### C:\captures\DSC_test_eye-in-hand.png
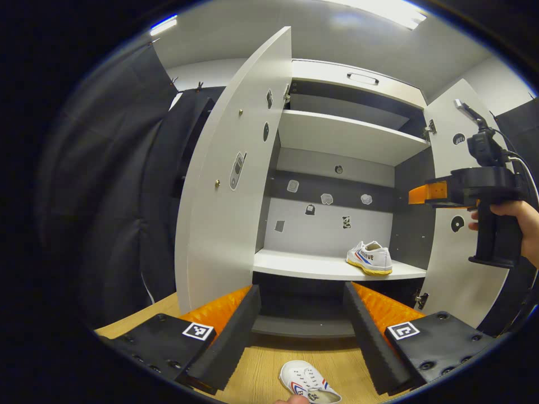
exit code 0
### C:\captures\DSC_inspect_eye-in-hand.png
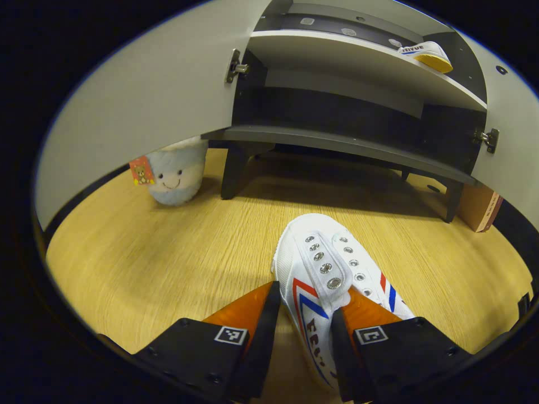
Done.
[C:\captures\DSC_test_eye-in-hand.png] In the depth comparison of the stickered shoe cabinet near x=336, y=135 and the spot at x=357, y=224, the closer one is the stickered shoe cabinet near x=336, y=135.
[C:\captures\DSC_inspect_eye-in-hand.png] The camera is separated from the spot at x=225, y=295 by 15.7 centimetres.
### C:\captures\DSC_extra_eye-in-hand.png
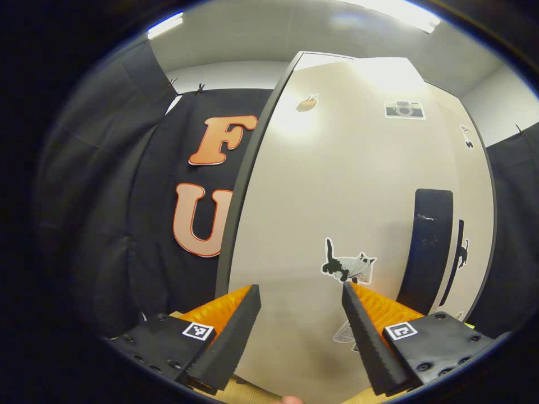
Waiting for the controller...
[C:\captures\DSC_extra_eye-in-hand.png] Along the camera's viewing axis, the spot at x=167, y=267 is 68.5 centimetres out.
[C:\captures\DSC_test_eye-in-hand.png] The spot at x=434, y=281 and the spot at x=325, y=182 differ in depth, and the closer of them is the spot at x=434, y=281.
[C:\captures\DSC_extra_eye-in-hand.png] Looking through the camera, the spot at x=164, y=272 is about 69.0 centimetres away.
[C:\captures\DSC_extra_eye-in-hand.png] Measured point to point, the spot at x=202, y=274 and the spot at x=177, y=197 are 36.6 centimetres apart.
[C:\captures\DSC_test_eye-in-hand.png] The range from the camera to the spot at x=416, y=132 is 44.0 centimetres.
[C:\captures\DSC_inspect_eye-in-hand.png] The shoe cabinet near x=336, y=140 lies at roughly 19.9 centimetres from the camera.
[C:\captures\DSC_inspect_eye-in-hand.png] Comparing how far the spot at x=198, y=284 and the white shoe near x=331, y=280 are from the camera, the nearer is the white shoe near x=331, y=280.
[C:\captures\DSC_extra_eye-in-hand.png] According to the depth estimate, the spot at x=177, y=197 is 67.0 centimetres from the camera.
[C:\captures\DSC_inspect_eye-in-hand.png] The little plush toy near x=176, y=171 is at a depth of 23.3 centimetres.
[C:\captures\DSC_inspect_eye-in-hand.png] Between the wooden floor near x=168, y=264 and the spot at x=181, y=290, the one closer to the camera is the spot at x=181, y=290.
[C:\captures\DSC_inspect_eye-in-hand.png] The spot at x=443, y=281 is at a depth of 13.8 centimetres.
